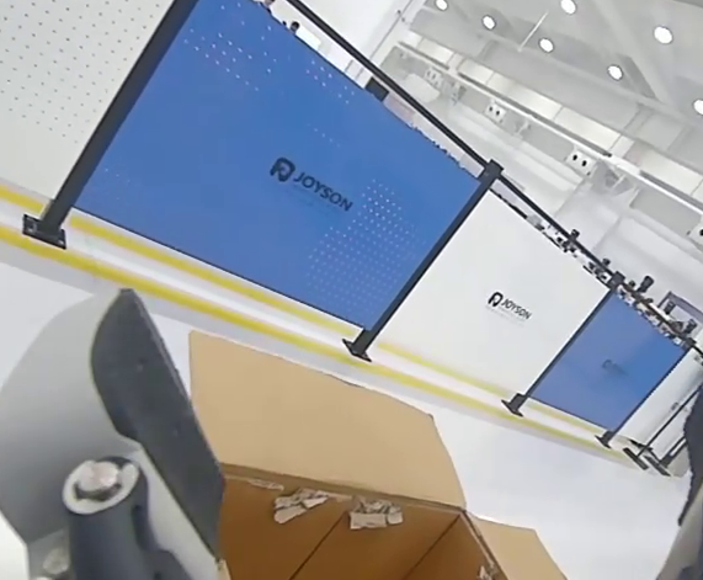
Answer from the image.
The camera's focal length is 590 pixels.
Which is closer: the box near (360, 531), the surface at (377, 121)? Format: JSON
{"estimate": "box near (360, 531)"}

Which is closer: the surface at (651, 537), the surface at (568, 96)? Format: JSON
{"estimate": "surface at (651, 537)"}

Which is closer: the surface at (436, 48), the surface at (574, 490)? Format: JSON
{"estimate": "surface at (574, 490)"}

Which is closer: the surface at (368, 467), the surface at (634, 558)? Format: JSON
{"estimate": "surface at (368, 467)"}

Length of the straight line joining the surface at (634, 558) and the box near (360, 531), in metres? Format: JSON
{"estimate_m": 3.2}

